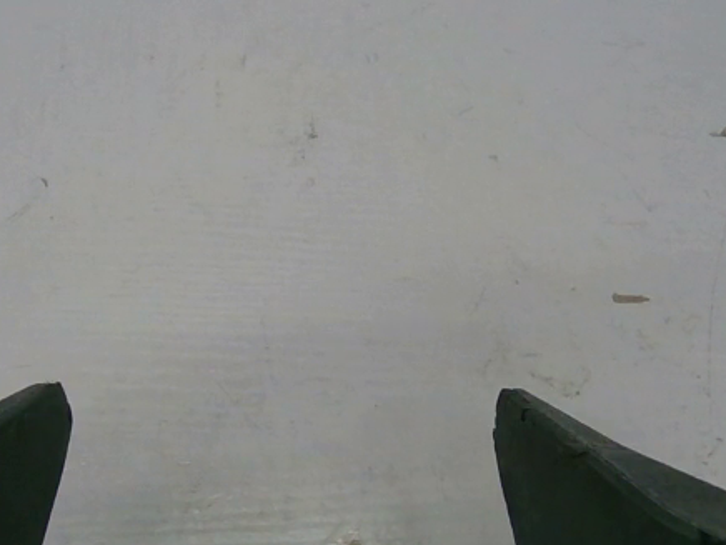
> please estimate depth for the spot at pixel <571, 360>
It's 0.231 meters away.
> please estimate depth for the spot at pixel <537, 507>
It's 0.122 meters away.
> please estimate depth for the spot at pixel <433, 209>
It's 0.255 meters away.
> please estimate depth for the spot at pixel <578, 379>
It's 0.228 meters away.
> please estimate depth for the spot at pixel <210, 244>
It's 0.237 meters away.
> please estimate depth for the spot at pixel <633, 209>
It's 0.267 meters away.
